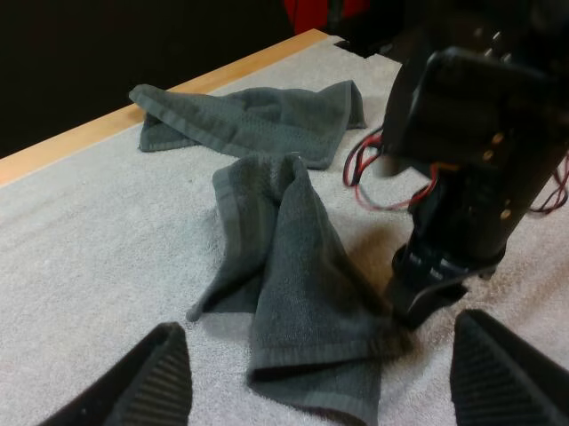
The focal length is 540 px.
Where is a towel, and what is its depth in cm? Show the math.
Position in the image: (305, 123)
Opposite edges: (143, 128), (364, 124)
Apparent span = sqrt((364 - 143)^2 + (128 - 124)^2) = 221 px
Physical span ≈ 28.7 cm
Depth = focal length * physical span / apparent span = 540 * 28.7 / 221 = 70.1 cm
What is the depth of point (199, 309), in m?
0.498
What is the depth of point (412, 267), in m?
0.360
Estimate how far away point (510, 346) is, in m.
0.087
